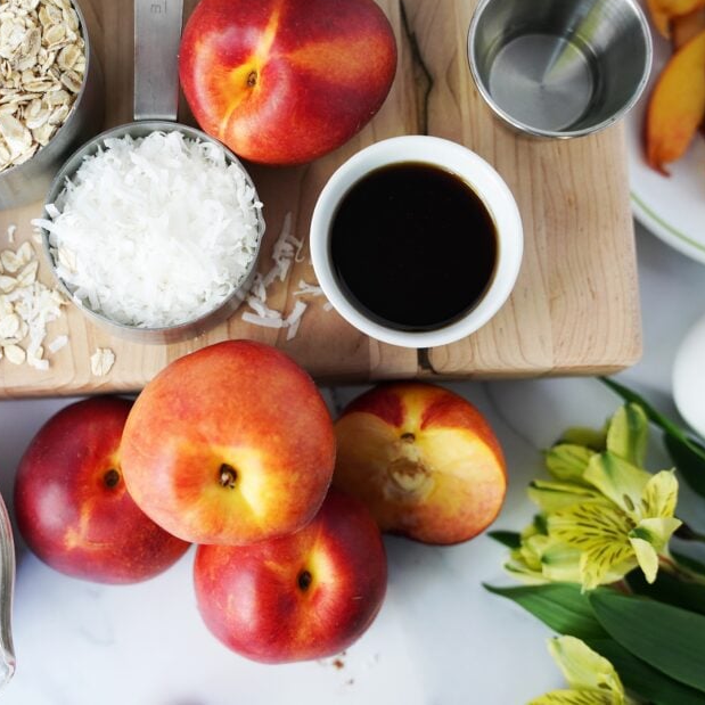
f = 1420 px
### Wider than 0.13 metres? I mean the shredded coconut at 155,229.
Nope.

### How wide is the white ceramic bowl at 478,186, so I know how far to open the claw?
About 0.071 metres.

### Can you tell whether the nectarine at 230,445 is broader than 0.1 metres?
Nope.

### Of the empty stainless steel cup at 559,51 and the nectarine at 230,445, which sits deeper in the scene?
The empty stainless steel cup.

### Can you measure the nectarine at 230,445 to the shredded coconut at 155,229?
About 0.077 metres.

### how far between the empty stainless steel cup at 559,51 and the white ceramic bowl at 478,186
About 0.081 metres.

